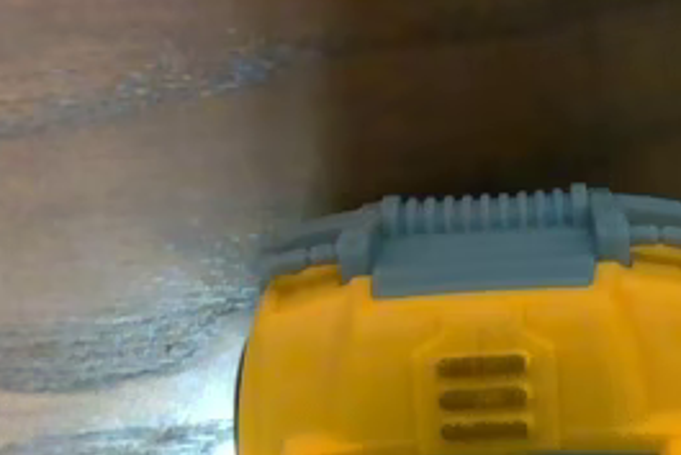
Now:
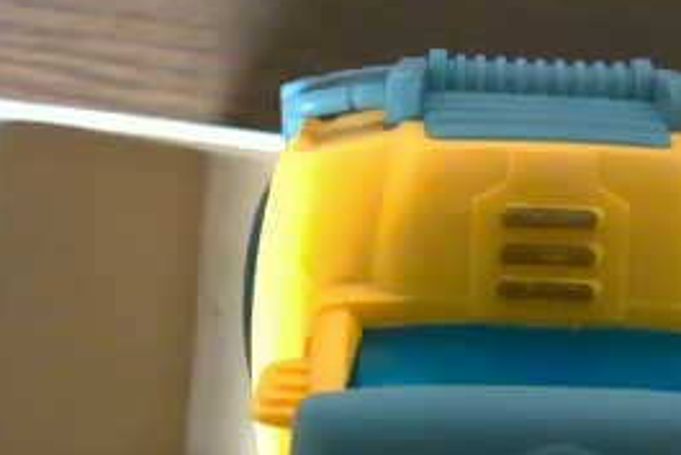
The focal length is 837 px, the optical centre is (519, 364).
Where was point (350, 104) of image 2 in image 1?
moved
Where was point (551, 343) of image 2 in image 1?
moved
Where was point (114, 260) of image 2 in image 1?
out of view
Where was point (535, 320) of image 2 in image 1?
moved
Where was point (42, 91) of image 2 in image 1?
out of view
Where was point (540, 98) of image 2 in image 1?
moved
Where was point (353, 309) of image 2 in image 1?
moved
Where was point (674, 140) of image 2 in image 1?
moved
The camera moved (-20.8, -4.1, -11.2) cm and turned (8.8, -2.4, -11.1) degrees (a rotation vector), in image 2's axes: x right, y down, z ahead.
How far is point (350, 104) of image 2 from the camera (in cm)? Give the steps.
In image 1: it moved, so can't triangulate
Depth by eye ≈ 8.7 cm
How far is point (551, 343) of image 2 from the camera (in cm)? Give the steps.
In image 1: it moved, so can't triangulate
Depth by eye ≈ 7.6 cm
